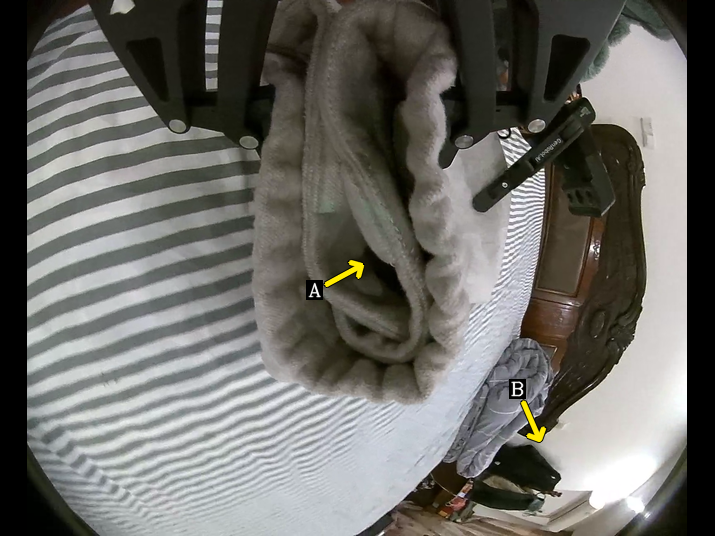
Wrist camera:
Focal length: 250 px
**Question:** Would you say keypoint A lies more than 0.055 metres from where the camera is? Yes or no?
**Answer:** Yes.

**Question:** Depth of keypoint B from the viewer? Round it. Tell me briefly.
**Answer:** About 1.23 metres.

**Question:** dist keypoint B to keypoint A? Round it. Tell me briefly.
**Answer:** Approximately 2.34 metres.

